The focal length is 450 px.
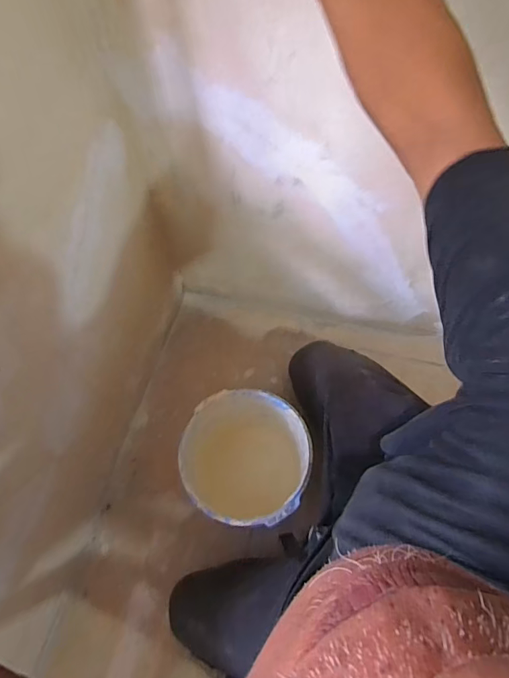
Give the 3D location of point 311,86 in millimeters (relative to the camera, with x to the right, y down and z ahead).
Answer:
(69, -306, 549)

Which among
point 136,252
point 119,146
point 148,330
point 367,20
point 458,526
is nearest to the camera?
point 458,526

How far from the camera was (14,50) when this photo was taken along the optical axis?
442mm

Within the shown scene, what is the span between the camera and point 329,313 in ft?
3.244

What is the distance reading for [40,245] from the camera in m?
0.546

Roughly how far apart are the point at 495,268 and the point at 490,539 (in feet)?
0.465

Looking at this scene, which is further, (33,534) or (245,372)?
(245,372)

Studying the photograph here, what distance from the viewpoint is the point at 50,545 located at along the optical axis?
700 mm

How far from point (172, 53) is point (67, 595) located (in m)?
0.858

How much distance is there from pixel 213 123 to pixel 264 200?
0.497 ft

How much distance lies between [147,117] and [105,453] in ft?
1.829

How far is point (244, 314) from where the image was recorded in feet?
3.268

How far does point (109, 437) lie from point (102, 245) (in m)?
0.350

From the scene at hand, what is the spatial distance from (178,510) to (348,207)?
598mm

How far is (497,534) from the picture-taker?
0.204 meters

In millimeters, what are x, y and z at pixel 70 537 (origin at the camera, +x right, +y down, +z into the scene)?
(-307, 332, 757)

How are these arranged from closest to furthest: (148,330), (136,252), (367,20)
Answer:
(367,20) < (136,252) < (148,330)

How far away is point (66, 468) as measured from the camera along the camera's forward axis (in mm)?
698

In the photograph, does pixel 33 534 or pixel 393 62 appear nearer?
pixel 393 62

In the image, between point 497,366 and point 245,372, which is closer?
point 497,366

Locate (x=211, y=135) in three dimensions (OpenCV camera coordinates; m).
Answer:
(-0.060, -0.285, 0.634)

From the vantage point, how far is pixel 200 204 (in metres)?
0.772

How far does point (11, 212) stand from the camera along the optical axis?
0.491m
